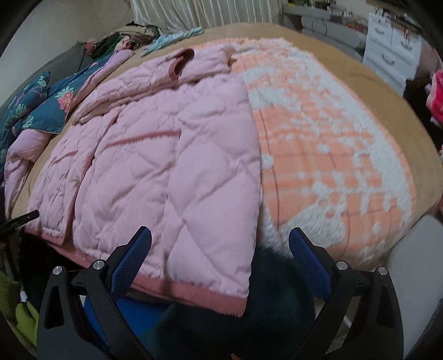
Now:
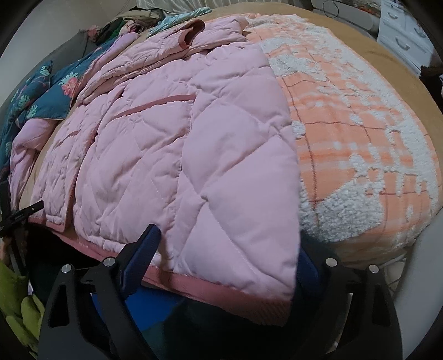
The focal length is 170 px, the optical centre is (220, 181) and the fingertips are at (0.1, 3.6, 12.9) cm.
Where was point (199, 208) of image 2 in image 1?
[180, 228]
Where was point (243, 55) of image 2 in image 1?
[225, 91]
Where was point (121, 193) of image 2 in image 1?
[118, 214]
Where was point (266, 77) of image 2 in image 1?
[242, 116]
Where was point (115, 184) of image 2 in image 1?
[113, 206]
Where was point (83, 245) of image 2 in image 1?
[80, 257]
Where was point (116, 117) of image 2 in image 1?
[112, 144]
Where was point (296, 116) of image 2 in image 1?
[267, 150]
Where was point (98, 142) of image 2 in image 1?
[95, 166]
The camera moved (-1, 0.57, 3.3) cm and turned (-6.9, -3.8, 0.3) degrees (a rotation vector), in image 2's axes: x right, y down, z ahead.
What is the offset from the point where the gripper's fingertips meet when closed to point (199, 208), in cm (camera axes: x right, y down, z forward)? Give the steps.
Match in image 1: (180, 228)
Lens distortion: small
With the camera's turn undone = (180, 228) rotated by (6.9, 3.8, -0.3) degrees = (193, 206)
Parallax in x = 193 - 199 = -6 px, too small to triangulate
Depth by eye ≈ 10.2 cm
Right of the camera = (x - centre x) * depth / focal length = (199 - 220) * 10.2 / 170 = -1.3 cm
Down from the camera = (y - centre y) * depth / focal length = (208 - 181) * 10.2 / 170 = 1.6 cm
From the fingertips = (right, down, depth) - fingertips = (-1.3, 1.6, 10.2) - (0.1, 3.6, 12.9) = (-1.4, -2.0, -2.7) cm
Between the fingers? no
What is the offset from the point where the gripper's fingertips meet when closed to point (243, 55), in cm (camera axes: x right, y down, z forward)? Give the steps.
Match in image 1: (225, 91)
Lens distortion: too large to triangulate
Depth by eye ≈ 18.6 cm
Right of the camera ≈ 3.3 cm
Down from the camera ≈ -17.5 cm
From the fingertips = (right, down, depth) - fingertips = (3.3, -17.5, 18.6) - (0.1, 3.6, 12.9) = (3.2, -21.1, 5.7) cm
Between the fingers? no
